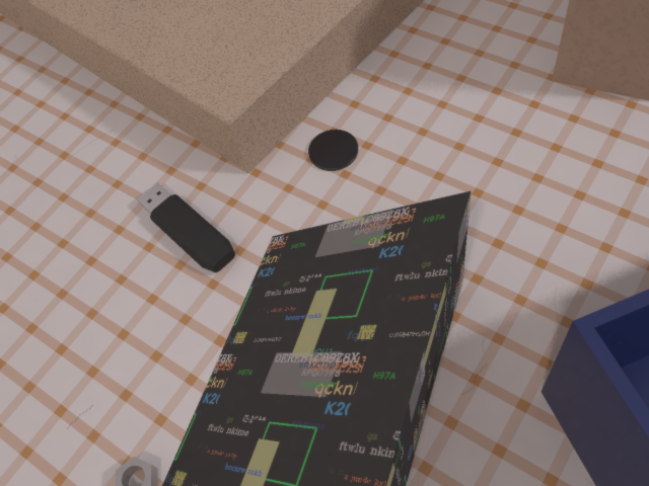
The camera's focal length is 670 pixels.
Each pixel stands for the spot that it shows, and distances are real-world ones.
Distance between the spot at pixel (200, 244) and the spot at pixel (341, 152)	75 mm
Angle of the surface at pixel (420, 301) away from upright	53 degrees
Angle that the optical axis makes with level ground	58 degrees
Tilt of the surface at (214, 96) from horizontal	0 degrees
